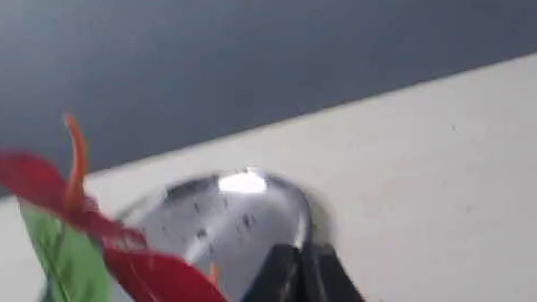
(1) How far past the fingertips, in the pointing direction, is the leaf at (85, 271) (inches)? Reply in plain English.
Solution: Around 7.6 inches to go.
(2) How far do I shift left or right to line up with the leaf at (85, 271) (inches)? Reply in plain English.
Solution: Probably 5.3 inches left.
